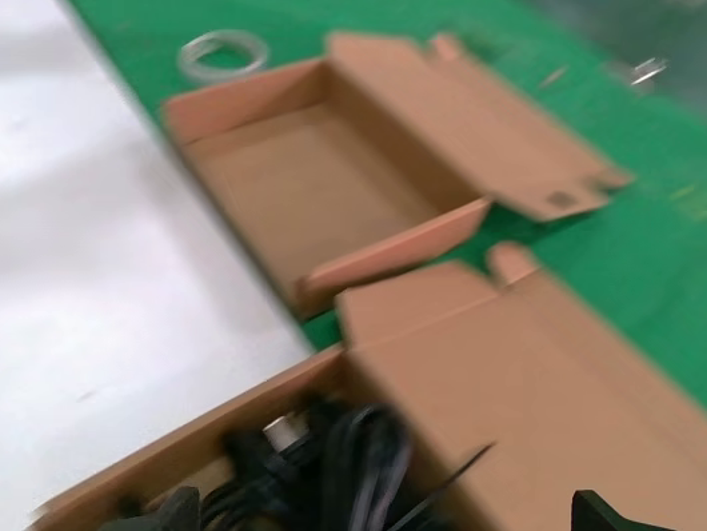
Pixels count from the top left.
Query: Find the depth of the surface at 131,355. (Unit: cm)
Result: ~36.1 cm
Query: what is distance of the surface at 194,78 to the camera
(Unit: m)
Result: ~0.578 m
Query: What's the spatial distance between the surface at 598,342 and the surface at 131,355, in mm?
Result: ~353 mm
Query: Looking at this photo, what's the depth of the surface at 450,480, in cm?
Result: ~28.1 cm
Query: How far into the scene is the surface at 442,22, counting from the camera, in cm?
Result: ~73.2 cm
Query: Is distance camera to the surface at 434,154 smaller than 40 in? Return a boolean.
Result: true
